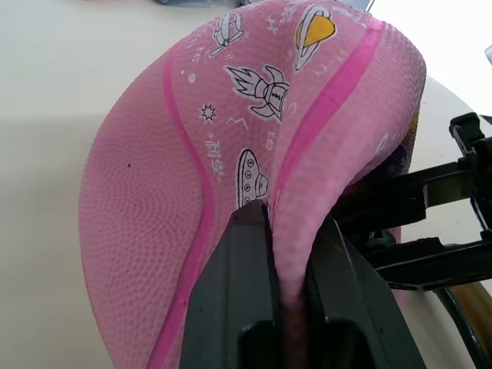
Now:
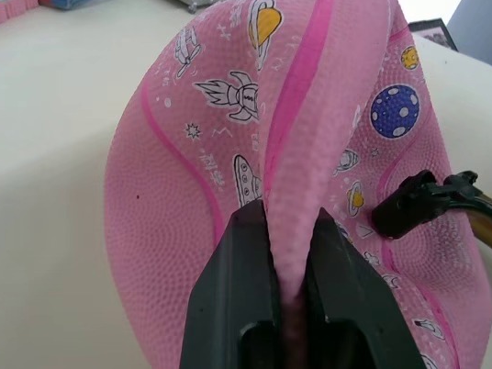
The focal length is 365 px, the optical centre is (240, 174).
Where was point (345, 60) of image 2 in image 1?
moved
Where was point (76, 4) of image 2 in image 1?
[172, 1]
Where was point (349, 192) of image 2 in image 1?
hidden
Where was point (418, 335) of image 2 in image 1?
hidden
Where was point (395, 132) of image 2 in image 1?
moved
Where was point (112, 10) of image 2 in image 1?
[201, 15]
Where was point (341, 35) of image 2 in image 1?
moved
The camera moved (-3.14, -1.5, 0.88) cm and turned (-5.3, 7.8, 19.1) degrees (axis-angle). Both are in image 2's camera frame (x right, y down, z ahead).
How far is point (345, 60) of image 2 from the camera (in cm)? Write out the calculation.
In image 1: it moved, so can't triangulate
Depth by eye: about 7.8 cm
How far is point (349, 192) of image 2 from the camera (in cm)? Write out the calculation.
In image 1: hidden, so can't triangulate
Depth by eye: about 15.9 cm
